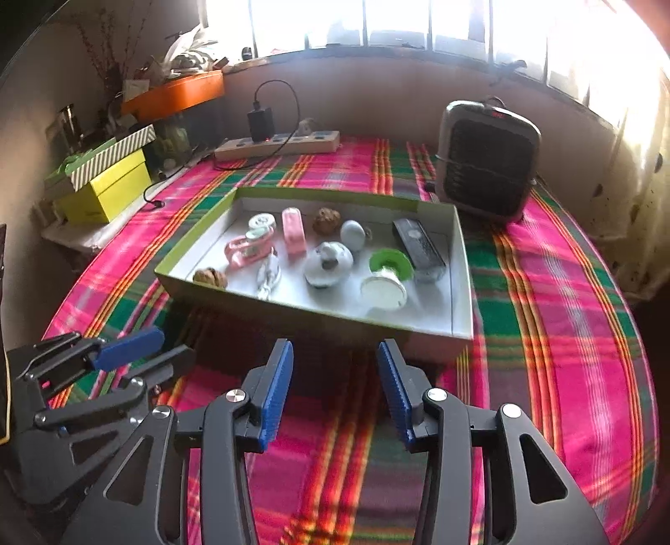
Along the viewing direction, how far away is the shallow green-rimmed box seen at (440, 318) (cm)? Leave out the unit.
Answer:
17.8
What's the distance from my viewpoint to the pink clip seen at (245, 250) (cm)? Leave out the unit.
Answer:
22.1
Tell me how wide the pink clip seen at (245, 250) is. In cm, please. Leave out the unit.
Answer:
2.6
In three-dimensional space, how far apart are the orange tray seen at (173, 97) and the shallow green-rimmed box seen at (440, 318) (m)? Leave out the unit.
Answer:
0.623
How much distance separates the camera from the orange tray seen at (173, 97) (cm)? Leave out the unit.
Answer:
36.5
